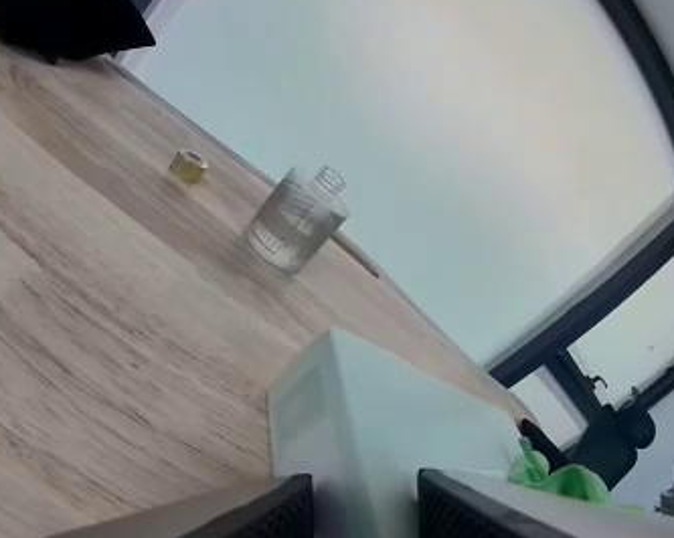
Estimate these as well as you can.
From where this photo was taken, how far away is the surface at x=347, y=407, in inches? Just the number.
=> 4.2
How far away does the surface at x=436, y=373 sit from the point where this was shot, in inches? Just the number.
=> 14.3
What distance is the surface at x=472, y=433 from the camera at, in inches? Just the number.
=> 5.4
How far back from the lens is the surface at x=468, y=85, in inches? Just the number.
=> 28.1
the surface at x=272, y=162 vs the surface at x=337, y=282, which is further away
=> surface at x=272, y=162
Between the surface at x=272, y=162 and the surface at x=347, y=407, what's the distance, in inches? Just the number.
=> 31.5
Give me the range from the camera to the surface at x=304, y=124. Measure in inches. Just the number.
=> 30.4
